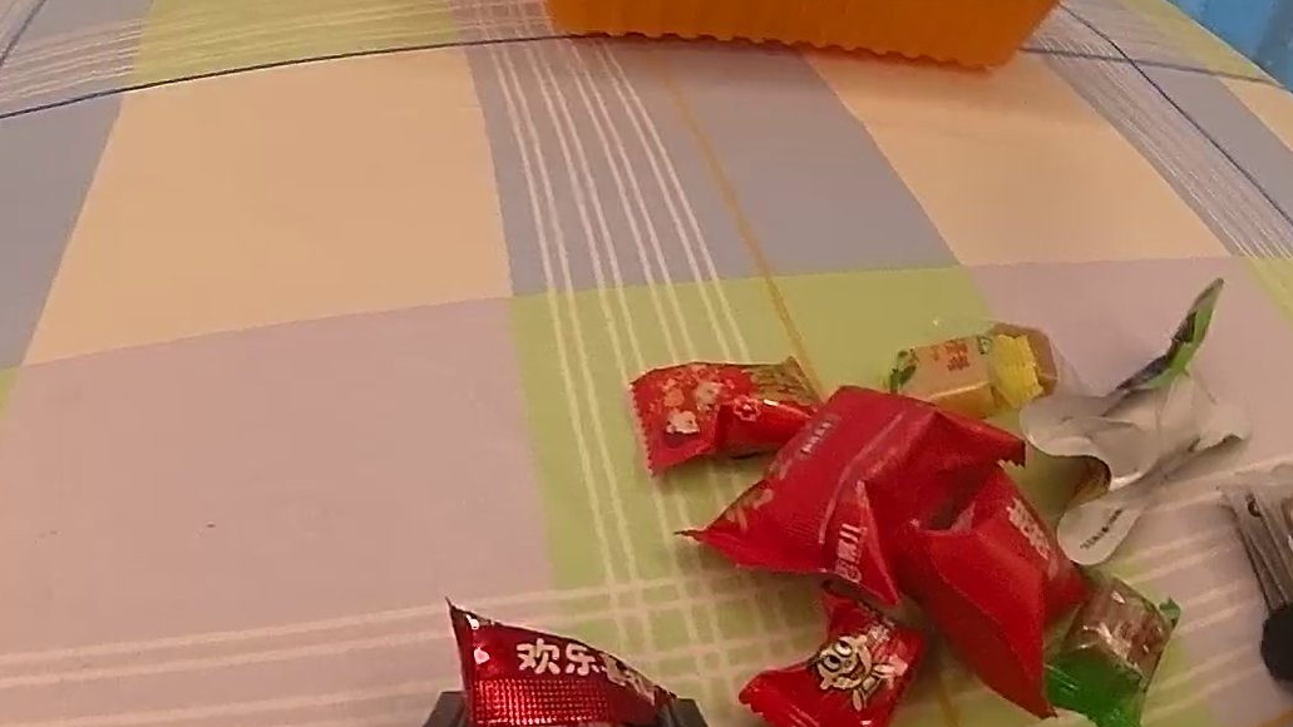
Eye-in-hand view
Q: Work out how far the red pouch near column 830, row 702 is from the dark red candy near column 697, row 407. A rough figure will do.
A: 3 in
Q: Determine whether the dark red candy near column 697, row 407 is wider than 2 in. Answer yes or no.
A: no
Q: What is the depth value of the dark red candy near column 697, row 407? A rough figure will do.
A: 9 in
